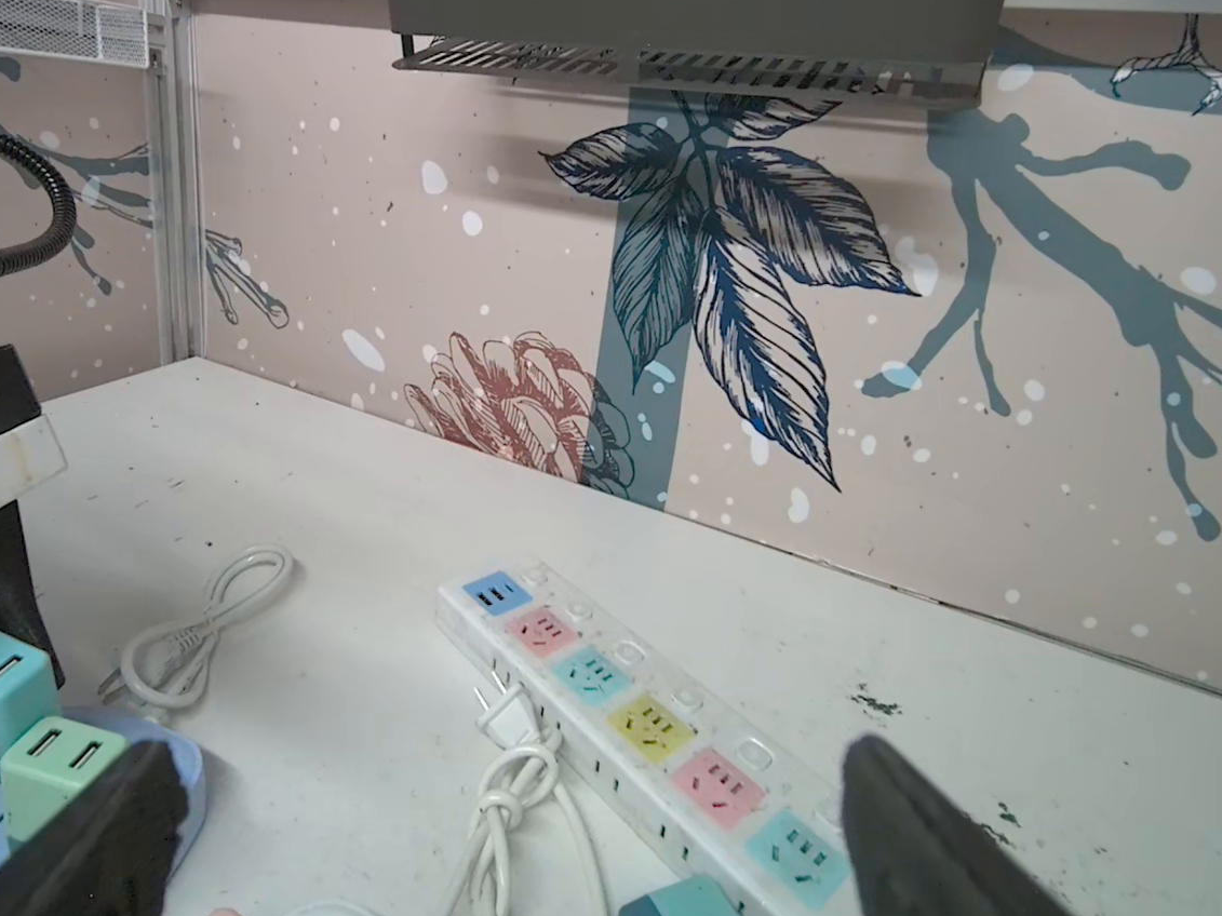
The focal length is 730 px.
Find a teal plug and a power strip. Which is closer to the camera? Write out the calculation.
Teal plug: at (4, 671), depth ≈ 28.4 cm
Power strip: at (719, 796), depth ≈ 33.9 cm
Comparison: 28.4 < 33.9
Closer: teal plug
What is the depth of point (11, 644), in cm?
29.3
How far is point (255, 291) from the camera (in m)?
0.890
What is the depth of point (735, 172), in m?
0.611
